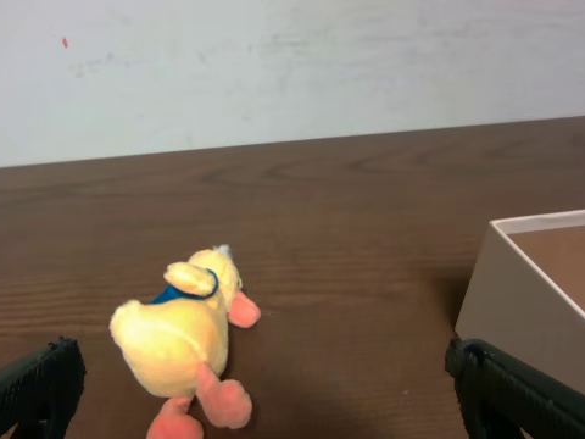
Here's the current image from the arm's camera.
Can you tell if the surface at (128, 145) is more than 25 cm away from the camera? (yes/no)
yes
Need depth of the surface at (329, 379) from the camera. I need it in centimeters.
~27.7 cm
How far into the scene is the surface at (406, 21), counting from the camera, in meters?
~0.535 m
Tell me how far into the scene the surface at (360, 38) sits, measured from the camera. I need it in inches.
~21.2 in
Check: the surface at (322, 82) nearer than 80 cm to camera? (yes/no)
yes
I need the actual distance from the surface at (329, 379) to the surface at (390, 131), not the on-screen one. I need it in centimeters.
~44.3 cm
